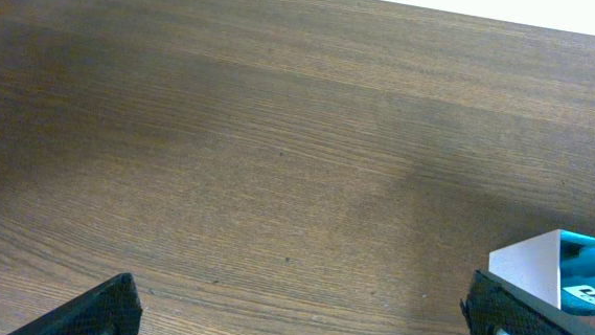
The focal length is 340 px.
quick check: the spot at pixel column 502, row 30 or the spot at pixel column 563, row 218 closer to cam?
[A] the spot at pixel column 563, row 218
[B] the spot at pixel column 502, row 30
[A] the spot at pixel column 563, row 218
The spot at pixel column 230, row 139 is how far from the camera?
[A] 0.370 meters
[B] 0.608 meters
[A] 0.370 meters
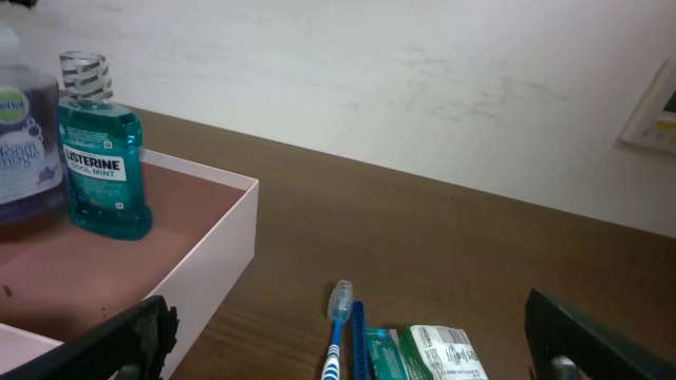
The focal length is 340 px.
quick check: the spot at pixel column 207, row 243 or the spot at pixel column 237, row 77 closer to cam?
[A] the spot at pixel column 207, row 243
[B] the spot at pixel column 237, row 77
[A] the spot at pixel column 207, row 243
The spot at pixel column 426, row 251 is how far from the camera?
[A] 0.198 meters
[B] 0.630 meters
[C] 0.428 meters
[D] 0.291 meters
[C] 0.428 meters
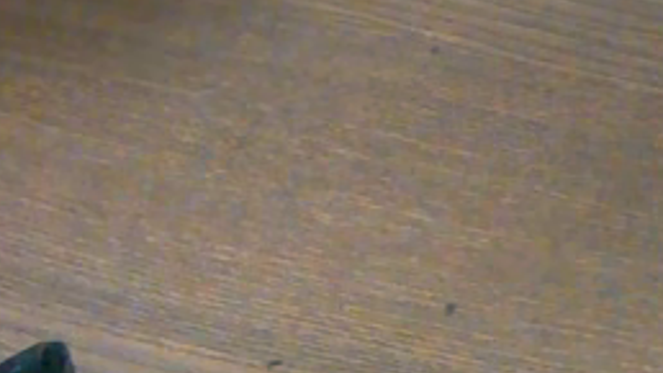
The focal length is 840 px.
The spot at pixel column 217, row 168 is how far from the camera?
[A] 0.355 meters
[B] 0.162 meters
[A] 0.355 meters
